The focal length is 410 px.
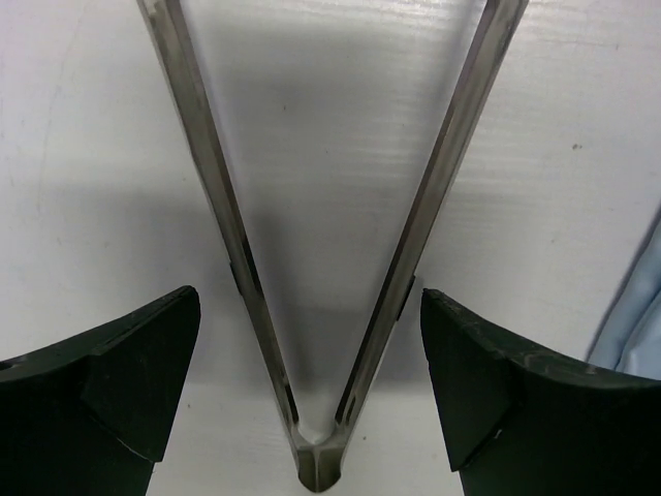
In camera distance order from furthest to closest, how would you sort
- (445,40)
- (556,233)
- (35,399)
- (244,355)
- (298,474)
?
(298,474) → (244,355) → (556,233) → (445,40) → (35,399)

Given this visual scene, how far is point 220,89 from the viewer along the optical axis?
0.398 ft

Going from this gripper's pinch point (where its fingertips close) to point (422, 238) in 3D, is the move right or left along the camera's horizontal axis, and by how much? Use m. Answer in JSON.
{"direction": "right", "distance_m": 0.040}

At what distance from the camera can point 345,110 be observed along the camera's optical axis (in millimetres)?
123

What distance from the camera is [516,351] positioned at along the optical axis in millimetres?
86

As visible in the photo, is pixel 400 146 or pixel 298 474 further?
pixel 298 474

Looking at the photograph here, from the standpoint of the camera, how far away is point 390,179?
0.132 m

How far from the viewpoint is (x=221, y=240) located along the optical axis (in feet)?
0.477

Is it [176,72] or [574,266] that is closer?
[176,72]

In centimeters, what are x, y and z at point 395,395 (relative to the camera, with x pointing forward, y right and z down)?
(17.9, 3.2, 6.3)

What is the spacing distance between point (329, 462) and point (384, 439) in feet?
0.101

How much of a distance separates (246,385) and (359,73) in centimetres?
13.5

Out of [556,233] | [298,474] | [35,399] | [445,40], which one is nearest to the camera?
[35,399]

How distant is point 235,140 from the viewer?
128 millimetres

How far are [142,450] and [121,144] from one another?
0.302ft

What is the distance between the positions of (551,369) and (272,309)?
10.5 centimetres

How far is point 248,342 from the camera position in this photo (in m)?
0.168

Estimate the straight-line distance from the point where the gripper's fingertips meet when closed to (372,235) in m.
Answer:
0.033

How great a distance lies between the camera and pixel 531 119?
0.122 meters

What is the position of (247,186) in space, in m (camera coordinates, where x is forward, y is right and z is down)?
(0.136, -0.025, -0.022)

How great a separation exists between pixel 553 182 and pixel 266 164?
0.093 meters

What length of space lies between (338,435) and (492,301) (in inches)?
3.83

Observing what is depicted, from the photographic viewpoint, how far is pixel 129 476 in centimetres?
9.9

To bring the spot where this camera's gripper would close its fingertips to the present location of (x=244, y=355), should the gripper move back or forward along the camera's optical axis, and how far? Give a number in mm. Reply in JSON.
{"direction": "forward", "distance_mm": 22}

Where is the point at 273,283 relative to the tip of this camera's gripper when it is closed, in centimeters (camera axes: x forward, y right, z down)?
(0.4, -1.3, -0.5)

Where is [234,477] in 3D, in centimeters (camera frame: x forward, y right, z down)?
(21.3, -4.6, 12.0)

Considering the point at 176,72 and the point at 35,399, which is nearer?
the point at 35,399
